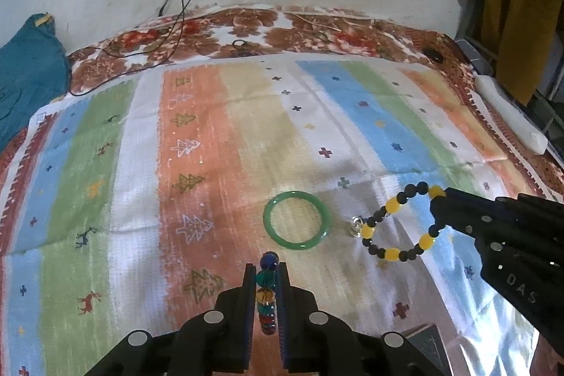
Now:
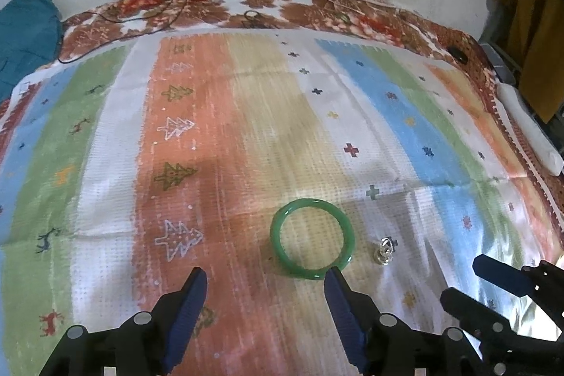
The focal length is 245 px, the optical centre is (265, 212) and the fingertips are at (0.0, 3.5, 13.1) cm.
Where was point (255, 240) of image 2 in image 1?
[252, 224]
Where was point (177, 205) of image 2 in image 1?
[191, 203]
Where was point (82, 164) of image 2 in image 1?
[111, 179]
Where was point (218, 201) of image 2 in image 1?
[222, 199]
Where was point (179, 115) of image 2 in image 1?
[187, 137]
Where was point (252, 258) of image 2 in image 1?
[250, 238]
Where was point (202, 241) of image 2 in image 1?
[212, 228]
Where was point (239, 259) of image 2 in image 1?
[240, 239]
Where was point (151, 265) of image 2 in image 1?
[174, 249]
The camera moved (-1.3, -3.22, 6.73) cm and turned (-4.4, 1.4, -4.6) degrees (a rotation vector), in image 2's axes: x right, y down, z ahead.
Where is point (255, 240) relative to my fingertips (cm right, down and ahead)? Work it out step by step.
In image 1: (252, 224)
Lens distortion: small
Without the rotation = (252, 224) rotated by (4.4, -1.4, 4.6) degrees = (246, 204)
Shift in y = 204 - 240 = -36 px
Pixels from centre = 204 - 212 = -8 px
Depth = (focal length · move down - pixels from centre · move ahead) / shift = (245 · (-3.22) - (-8) · 6.73) / (-36) = (-788.9 - (-53.84)) / (-36) = -735.06 / (-36) = 20.4 cm
Right of the camera = (x - centre x) · depth / focal length = (255 - 265) · 20.4 / 245 = -0.8 cm
Down from the camera = (y - centre y) · depth / focal length = (240 - 212) · 20.4 / 245 = 2.3 cm
From the fingertips = (right, down, depth) - fingertips = (-0.8, 2.3, 20.4) - (0.0, 3.5, 13.1) = (-0.8, -1.2, 7.3) cm
Between the fingers? no
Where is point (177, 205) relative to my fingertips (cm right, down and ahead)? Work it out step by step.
In image 1: (191, 203)
Lens distortion: small
Without the rotation = (191, 203) rotated by (4.4, -1.4, 4.6) degrees = (186, 178)
Shift in y = 178 - 205 = -27 px
Pixels from centre = 178 - 212 = -34 px
Depth = (focal length · move down - pixels from centre · move ahead) / shift = (245 · (-3.22) - (-34) · 6.73) / (-27) = (-788.9 - (-228.82)) / (-27) = -560.08 / (-27) = 20.7 cm
Right of the camera ≈ -7.8 cm
Down from the camera ≈ -0.6 cm
From the fingertips = (right, down, depth) - fingertips = (-7.8, -0.6, 20.7) - (0.0, 3.5, 13.1) = (-7.8, -4.1, 7.6) cm
Between the fingers? no
